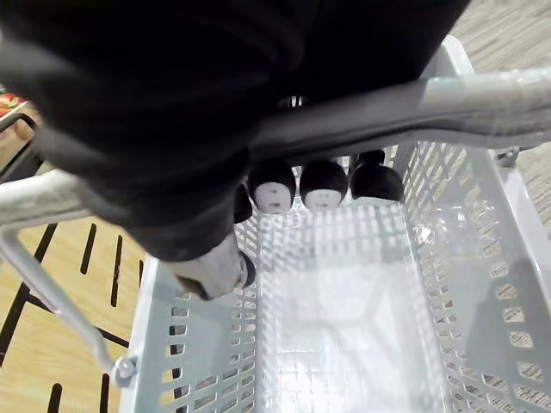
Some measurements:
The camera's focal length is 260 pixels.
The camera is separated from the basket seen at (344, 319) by 12.6 in.
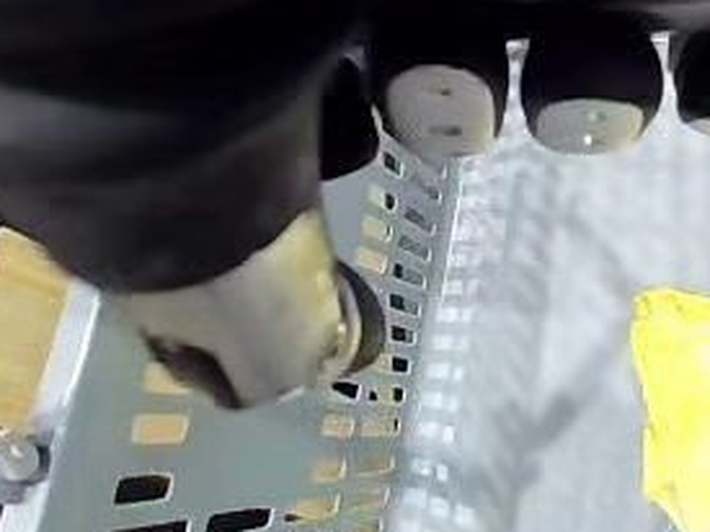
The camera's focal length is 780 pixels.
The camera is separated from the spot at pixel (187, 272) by 3.0 in.
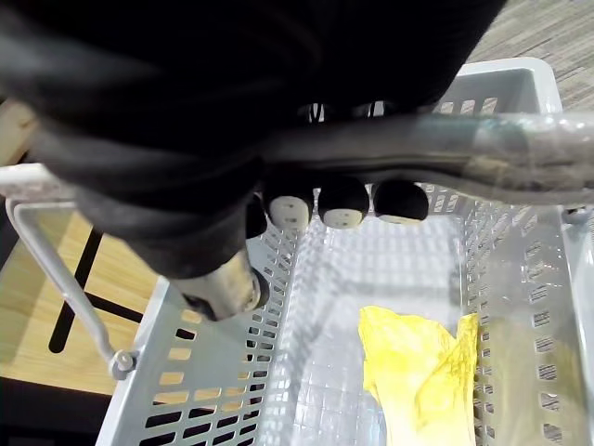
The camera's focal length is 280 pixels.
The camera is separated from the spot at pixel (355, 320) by 12.4 in.
